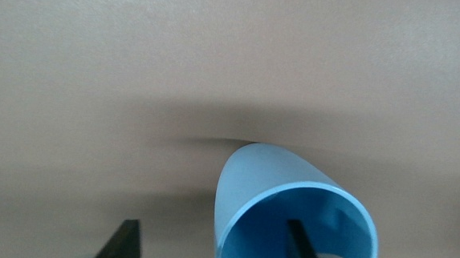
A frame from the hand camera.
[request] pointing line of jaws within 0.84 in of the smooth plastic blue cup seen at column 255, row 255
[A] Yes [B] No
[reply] B
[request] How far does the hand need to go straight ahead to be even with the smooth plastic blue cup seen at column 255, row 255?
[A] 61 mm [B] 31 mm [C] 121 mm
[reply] B
